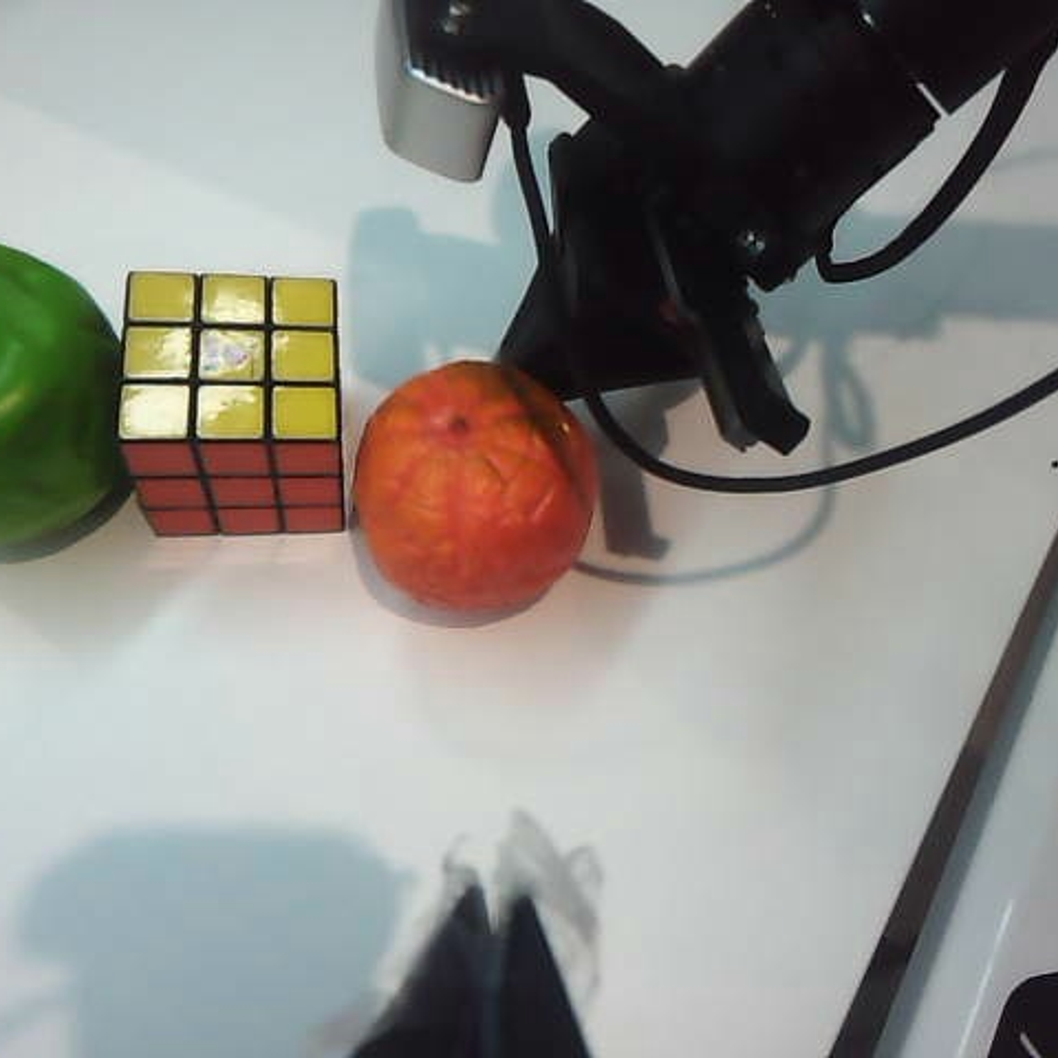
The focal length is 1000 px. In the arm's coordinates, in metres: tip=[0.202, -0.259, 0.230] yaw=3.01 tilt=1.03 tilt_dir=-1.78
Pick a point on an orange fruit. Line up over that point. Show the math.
Orange fruit: at (474, 463)
Spot straight below the gripper: (445, 1041)
Error right in the image ≈ -0.006 m, after correcting for the viewing angle (in raw pixels, the point is right of the landing spot)
Error up in the image ≈ 0.132 m
Image right, in the arm's axes = (cos(yaw), sin(yaw)) = (cos(3.01), sin(3.01)) = (-0.991, 0.131)
Image up, in the arm's axes = (-sin(yaw), cos(yaw)) = (-0.131, -0.991)
Move = error right × image right + error up × image up = -0.006 × (-0.991, 0.131) + 0.132 × (-0.131, -0.991) = (-0.011, -0.132) m
New position = tip + move = (0.202, -0.259) + (-0.011, -0.132) = (0.191, -0.391) m
Distance to move = √((-0.011)² + (-0.132)²) = 0.132 m
Already lined up (within 0.02 m)? 0.132 ≥ 0.02, so no
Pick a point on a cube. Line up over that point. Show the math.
Cube: at (230, 391)
Spot straight below the gripper: (445, 1041)
Error right in the image ≈ -0.074 m
Error up in the image ≈ 0.153 m
Image right, in the arm's axes = (cos(yaw), sin(yaw)) = (cos(3.01), sin(3.01)) = (-0.991, 0.131)
Image up, in the arm's axes = (-sin(yaw), cos(yaw)) = (-0.131, -0.991)
Move = error right × image right + error up × image up = -0.074 × (-0.991, 0.131) + 0.153 × (-0.131, -0.991) = (0.053, -0.161) m
New position = tip + move = (0.202, -0.259) + (0.053, -0.161) = (0.255, -0.420) m
Distance to move = √(0.053² + (-0.161)²) = 0.169 m
Already lined up (within 0.02 m)? 0.169 ≥ 0.02, so no
